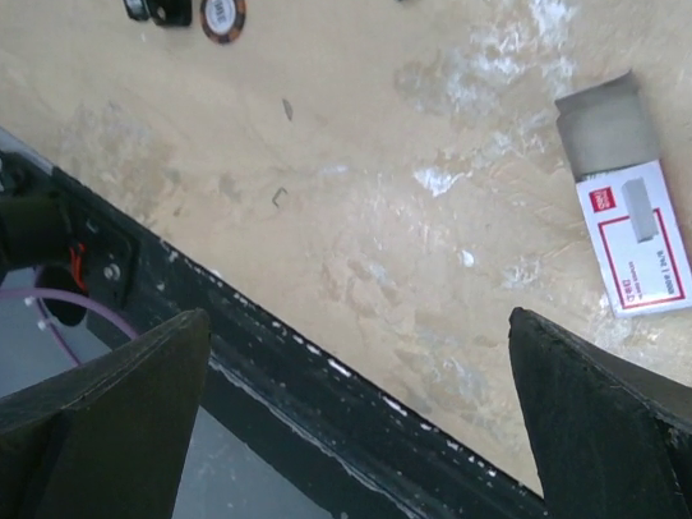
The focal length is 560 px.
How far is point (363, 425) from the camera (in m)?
0.373
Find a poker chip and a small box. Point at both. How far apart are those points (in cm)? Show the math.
Poker chip: pixel (224, 9), depth: about 36.5 cm
Small box: pixel (603, 124), depth: about 25.7 cm
Difference in the image plane: about 22.7 cm
Depth difference = 36.5 - 25.7 = 10.8 cm
Total distance = sqrt(difference in the image plane^2 + depth difference^2) = sqrt(22.7^2 + 10.8^2) = 25.1 cm
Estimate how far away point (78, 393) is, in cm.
8.9
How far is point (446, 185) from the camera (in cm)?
31.2
